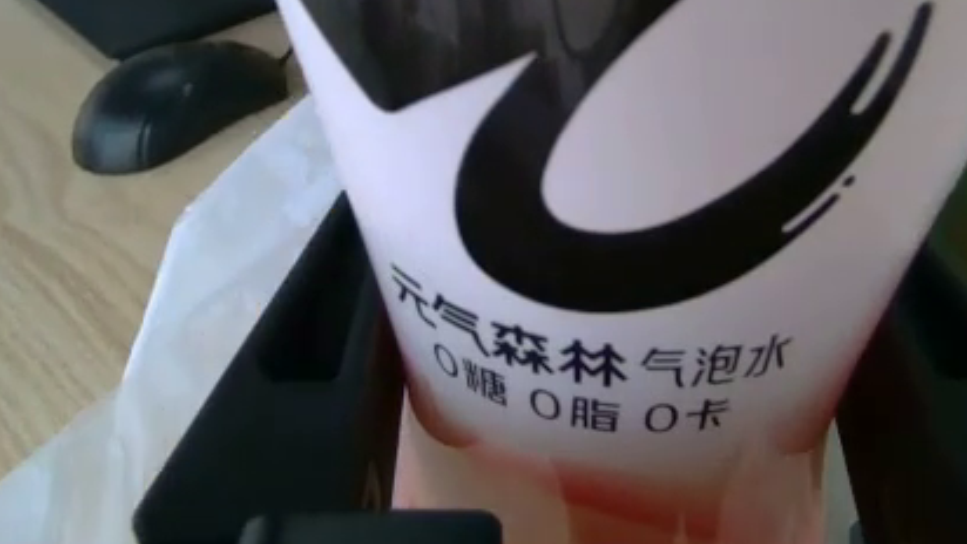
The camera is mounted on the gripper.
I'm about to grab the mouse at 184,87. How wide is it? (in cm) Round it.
5 cm
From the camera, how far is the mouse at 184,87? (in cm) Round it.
31 cm
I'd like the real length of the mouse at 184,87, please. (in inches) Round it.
3 in
